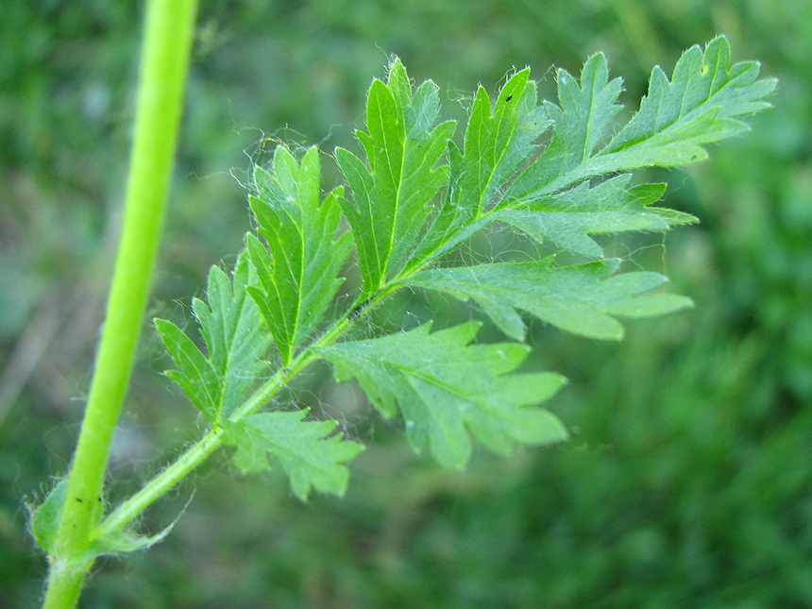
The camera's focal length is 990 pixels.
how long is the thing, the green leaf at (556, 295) 0.035 m
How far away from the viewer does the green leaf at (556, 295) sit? 0.122 m
